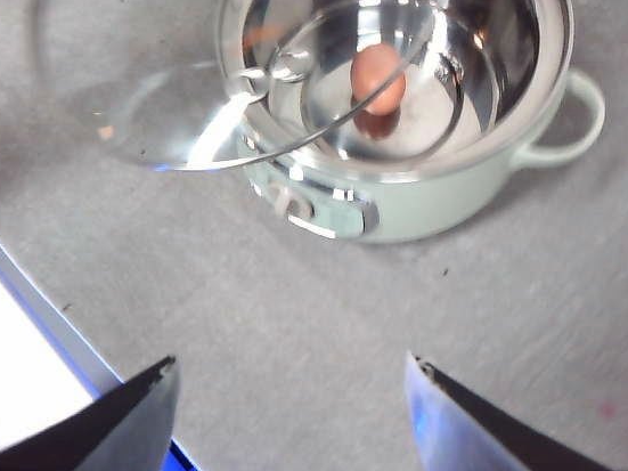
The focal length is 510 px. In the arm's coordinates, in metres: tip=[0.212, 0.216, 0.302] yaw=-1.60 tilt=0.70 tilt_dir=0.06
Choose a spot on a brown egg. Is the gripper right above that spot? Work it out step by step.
Brown egg: pixel (377, 80)
Spot straight below the gripper: (324, 421)
Offset right in the image ~ 0.044 m
Offset up in the image ~ 0.249 m
Image right, in the arm's axes = (cos(yaw), sin(yaw)) = (cos(-1.60), sin(-1.60)) = (-0.029, -1.000)
Image up, in the arm's axes = (-sin(yaw), cos(yaw)) = (1.000, -0.029)
Move = offset right * image right + offset up * image up = 0.044 * (-0.029, -1.000) + 0.249 * (1.000, -0.029) = (0.248, -0.051) m
Goal = tip + move = (0.212, 0.216) + (0.248, -0.051) = (0.460, 0.165) m
Length of the move = sqrt(0.248**2 + (-0.051)**2) = 0.253 m
Lined up (within 0.02 m)? 0.253 >= 0.02, so no
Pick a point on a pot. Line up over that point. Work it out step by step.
Pot: pixel (430, 193)
Spot straight below the gripper: (324, 421)
Offset right in the image ~ 0.072 m
Offset up in the image ~ 0.139 m
Image right, in the arm's axes = (cos(yaw), sin(yaw)) = (cos(-1.60), sin(-1.60)) = (-0.029, -1.000)
Image up, in the arm's axes = (-sin(yaw), cos(yaw)) = (1.000, -0.029)
Move = offset right * image right + offset up * image up = 0.072 * (-0.029, -1.000) + 0.139 * (1.000, -0.029) = (0.137, -0.076) m
Goal = tip + move = (0.212, 0.216) + (0.137, -0.076) = (0.349, 0.140) m
Length of the move = sqrt(0.137**2 + (-0.076)**2) = 0.157 m
Lined up already (within 0.02 m)? 0.157 >= 0.02, so no
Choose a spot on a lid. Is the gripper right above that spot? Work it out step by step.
Lid: pixel (156, 111)
Spot straight below the gripper: (324, 421)
Offset right in the image ~ -0.162 m
Offset up in the image ~ 0.288 m
Image right, in the arm's axes = (cos(yaw), sin(yaw)) = (cos(-1.60), sin(-1.60)) = (-0.029, -1.000)
Image up, in the arm's axes = (-sin(yaw), cos(yaw)) = (1.000, -0.029)
Move = offset right * image right + offset up * image up = -0.162 * (-0.029, -1.000) + 0.288 * (1.000, -0.029) = (0.293, 0.154) m
Goal = tip + move = (0.212, 0.216) + (0.293, 0.154) = (0.505, 0.370) m
Length of the move = sqrt(0.293**2 + 0.154**2) = 0.331 m
Lined up (within 0.02 m)? 0.331 >= 0.02, so no
